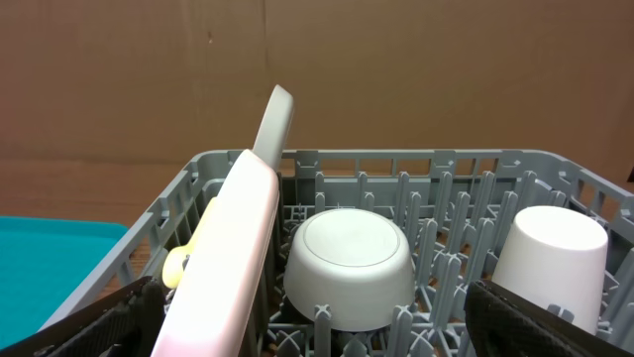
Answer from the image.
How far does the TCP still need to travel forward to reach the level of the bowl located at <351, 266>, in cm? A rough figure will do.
Still 12 centimetres.

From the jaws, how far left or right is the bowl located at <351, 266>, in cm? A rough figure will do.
Just about 3 centimetres to the right.

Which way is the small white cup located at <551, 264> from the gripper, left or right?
Right.

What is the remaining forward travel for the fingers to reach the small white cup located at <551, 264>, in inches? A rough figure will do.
4 inches along the approach axis.

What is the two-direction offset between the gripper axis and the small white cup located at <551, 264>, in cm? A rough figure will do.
The gripper should go 17 centimetres to the right and 8 centimetres down.

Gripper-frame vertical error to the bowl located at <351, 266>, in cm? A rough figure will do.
The TCP, moving up or down in gripper coordinates to center on the bowl located at <351, 266>, needs to go 9 centimetres down.

